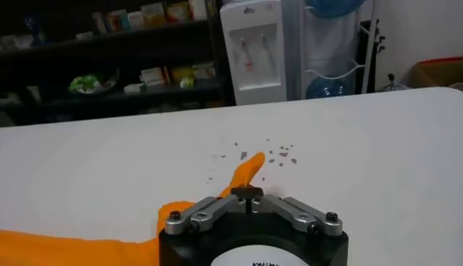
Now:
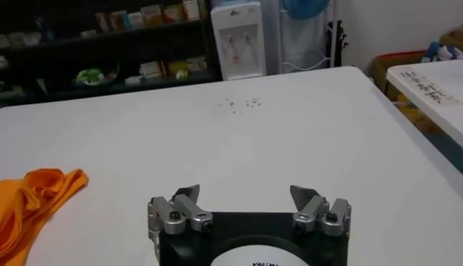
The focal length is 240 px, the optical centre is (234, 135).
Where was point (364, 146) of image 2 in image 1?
out of view
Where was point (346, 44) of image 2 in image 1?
[382, 48]
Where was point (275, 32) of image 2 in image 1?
[296, 34]
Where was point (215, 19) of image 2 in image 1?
[225, 19]
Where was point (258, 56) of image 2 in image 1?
[276, 62]
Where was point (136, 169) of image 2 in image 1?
out of view
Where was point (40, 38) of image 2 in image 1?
[32, 41]
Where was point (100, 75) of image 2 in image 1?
[96, 83]
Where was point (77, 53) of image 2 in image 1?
[74, 57]
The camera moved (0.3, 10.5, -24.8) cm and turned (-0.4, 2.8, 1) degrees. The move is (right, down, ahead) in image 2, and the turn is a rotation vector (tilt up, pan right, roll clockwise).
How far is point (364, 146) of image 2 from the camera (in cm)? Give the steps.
Same point in image 1: out of view, so can't triangulate
Depth by eye ≈ 39.3 cm
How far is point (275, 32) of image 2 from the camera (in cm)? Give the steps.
Same point in image 1: (296, 34)
Lens distortion: small
With the camera's turn undone = (296, 34) rotated by (0.4, -2.8, -1) degrees = (282, 32)
Parallax in x = 282 − 275 = 7 px, too small to triangulate
Depth by eye ≈ 174.4 cm
